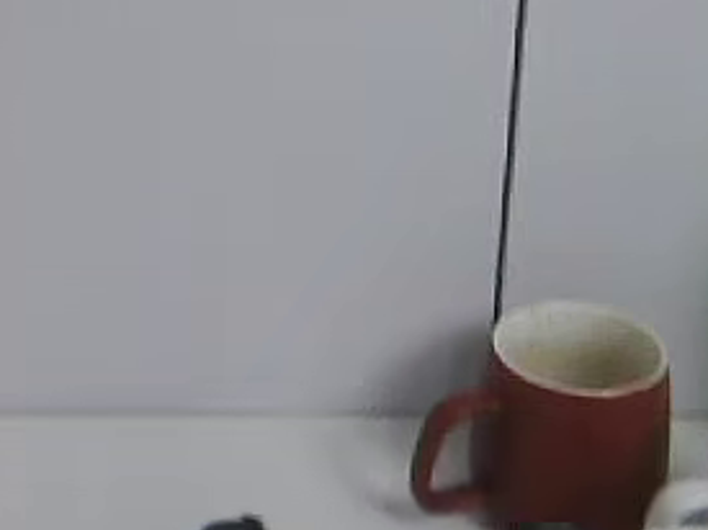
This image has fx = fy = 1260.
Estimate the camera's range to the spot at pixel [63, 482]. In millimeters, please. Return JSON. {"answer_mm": 595}
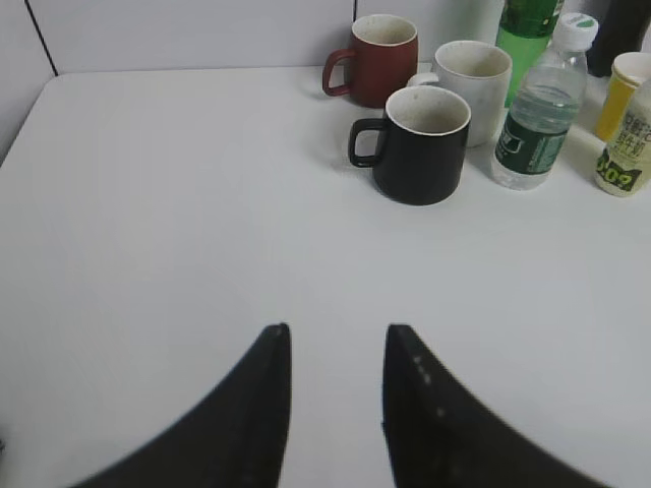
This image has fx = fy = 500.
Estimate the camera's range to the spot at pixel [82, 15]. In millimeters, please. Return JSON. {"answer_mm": 607}
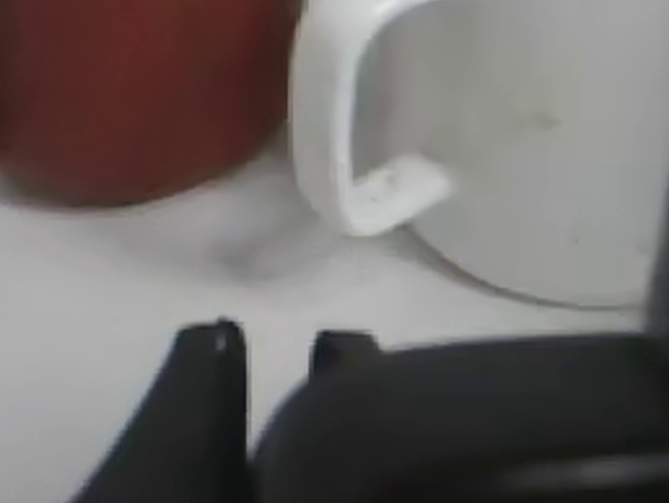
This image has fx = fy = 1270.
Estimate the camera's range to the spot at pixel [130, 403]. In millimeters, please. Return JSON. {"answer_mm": 248}
